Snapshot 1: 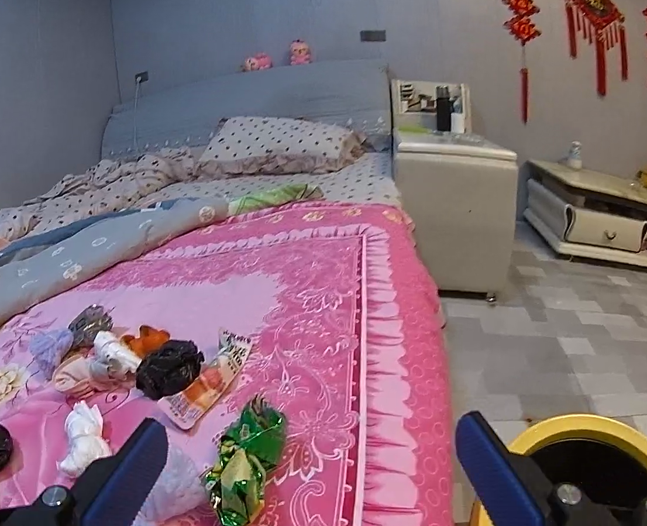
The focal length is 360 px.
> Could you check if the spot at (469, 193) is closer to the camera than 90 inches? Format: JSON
{"estimate": true}
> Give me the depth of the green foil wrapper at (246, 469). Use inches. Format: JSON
{"estimate_in": 7.1}
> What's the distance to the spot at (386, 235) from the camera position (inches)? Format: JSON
{"estimate_in": 25.3}
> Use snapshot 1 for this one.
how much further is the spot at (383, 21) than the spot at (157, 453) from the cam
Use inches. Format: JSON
{"estimate_in": 72.3}
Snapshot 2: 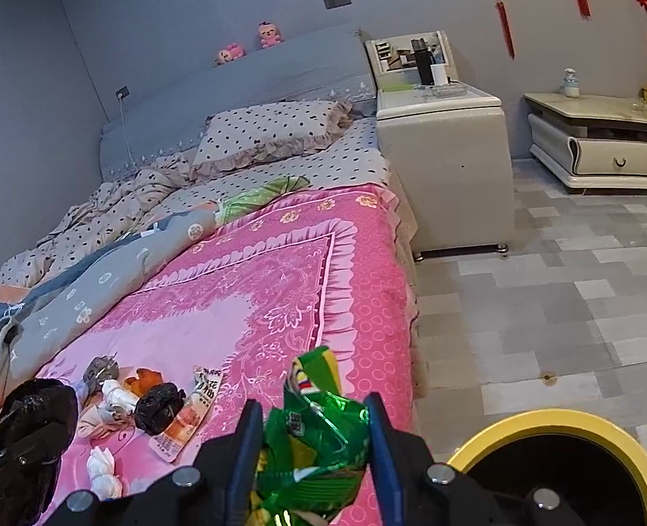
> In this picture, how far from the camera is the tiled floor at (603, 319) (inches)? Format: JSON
{"estimate_in": 35.0}
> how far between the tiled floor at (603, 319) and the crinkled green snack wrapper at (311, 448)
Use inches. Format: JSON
{"estimate_in": 47.7}
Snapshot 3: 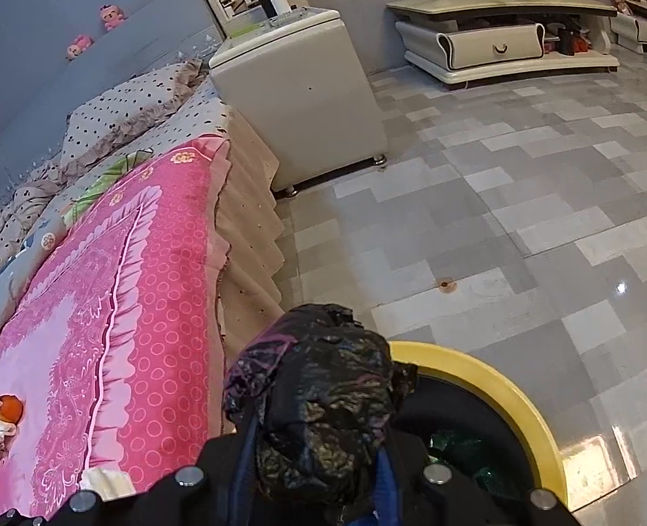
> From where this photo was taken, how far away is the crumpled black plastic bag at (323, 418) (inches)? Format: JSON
{"estimate_in": 3.4}
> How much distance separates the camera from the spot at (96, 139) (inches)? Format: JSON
{"estimate_in": 54.7}
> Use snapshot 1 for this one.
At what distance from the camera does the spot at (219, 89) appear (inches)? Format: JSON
{"estimate_in": 82.5}
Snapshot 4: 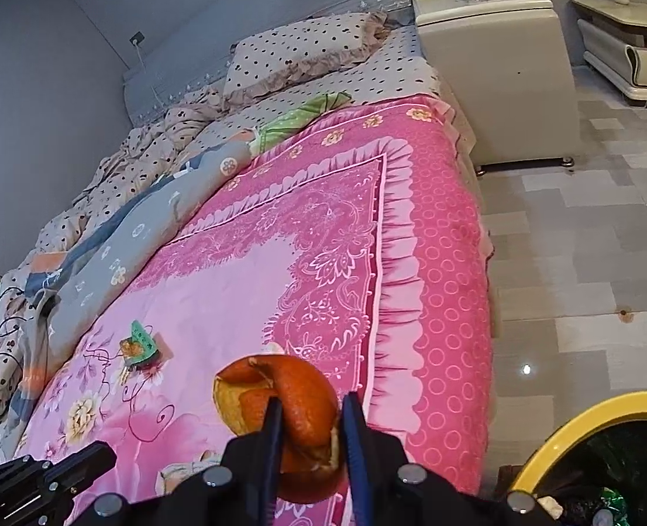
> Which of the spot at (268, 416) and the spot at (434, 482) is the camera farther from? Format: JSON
{"estimate": "spot at (268, 416)"}
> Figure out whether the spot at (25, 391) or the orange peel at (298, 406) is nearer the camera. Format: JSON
{"estimate": "orange peel at (298, 406)"}
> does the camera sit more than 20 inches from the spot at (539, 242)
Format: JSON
{"estimate": true}
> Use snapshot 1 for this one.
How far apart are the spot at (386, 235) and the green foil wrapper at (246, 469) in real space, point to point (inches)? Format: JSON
{"estimate_in": 20.4}
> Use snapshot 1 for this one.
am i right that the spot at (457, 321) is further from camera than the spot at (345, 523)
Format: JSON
{"estimate": true}
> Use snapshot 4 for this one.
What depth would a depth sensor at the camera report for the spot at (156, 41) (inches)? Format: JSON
{"estimate_in": 81.4}
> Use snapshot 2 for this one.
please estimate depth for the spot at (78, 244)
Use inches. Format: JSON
{"estimate_in": 51.3}
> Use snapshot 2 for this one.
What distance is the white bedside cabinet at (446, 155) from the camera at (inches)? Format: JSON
{"estimate_in": 45.6}
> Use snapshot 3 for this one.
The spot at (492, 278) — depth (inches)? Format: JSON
{"estimate_in": 32.6}
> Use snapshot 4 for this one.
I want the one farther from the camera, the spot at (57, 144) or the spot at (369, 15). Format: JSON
{"estimate": "spot at (57, 144)"}
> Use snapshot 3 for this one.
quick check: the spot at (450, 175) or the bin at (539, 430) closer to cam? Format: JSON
{"estimate": "bin at (539, 430)"}
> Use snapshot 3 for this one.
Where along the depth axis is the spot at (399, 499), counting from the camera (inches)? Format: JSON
{"estimate_in": 2.5}
